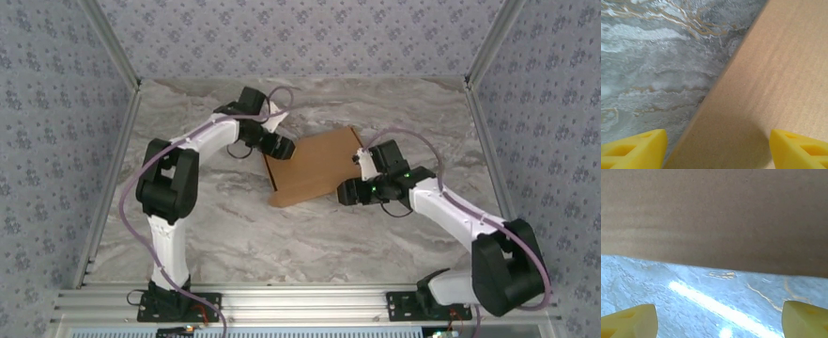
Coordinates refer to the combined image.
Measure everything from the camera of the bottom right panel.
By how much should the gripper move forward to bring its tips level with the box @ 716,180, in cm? 11.1
